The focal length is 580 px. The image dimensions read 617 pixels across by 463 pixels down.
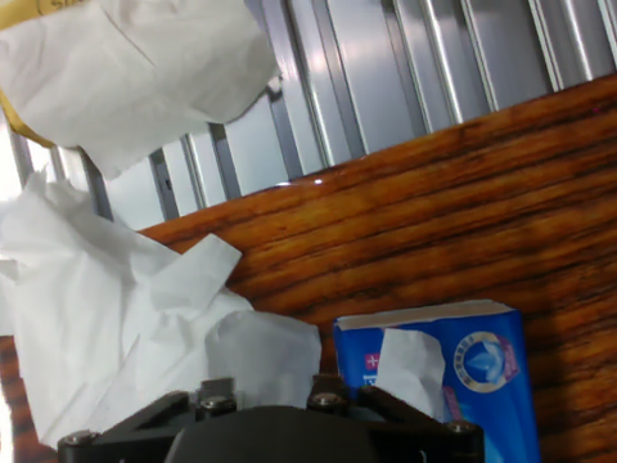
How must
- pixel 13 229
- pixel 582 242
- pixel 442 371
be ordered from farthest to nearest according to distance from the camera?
pixel 582 242
pixel 13 229
pixel 442 371

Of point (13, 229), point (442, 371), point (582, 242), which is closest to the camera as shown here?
point (442, 371)

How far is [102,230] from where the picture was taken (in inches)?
13.44

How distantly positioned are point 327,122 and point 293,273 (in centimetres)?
9.3

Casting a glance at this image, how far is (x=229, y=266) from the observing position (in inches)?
13.22

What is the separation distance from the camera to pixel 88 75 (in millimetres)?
291

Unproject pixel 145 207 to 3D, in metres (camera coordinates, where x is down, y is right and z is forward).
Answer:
(-0.014, -0.099, 0.348)

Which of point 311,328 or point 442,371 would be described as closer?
point 442,371

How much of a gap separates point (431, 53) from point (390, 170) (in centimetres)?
7.4

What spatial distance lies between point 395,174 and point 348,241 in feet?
0.16

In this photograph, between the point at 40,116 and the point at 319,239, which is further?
the point at 319,239

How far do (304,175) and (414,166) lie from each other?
0.216 feet

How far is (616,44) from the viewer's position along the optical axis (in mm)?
350

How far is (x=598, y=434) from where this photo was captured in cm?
34.5

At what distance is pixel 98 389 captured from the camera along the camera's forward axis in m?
0.34

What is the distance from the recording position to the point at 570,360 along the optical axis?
34.6cm

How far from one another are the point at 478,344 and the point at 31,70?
0.870 ft

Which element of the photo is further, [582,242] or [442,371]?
[582,242]

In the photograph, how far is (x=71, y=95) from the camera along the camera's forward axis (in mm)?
294

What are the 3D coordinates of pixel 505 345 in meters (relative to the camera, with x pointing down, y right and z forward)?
(0.057, 0.099, 0.297)

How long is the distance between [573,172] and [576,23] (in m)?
0.09

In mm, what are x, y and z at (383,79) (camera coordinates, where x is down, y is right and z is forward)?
(-91, 45, 350)

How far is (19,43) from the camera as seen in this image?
0.947 ft
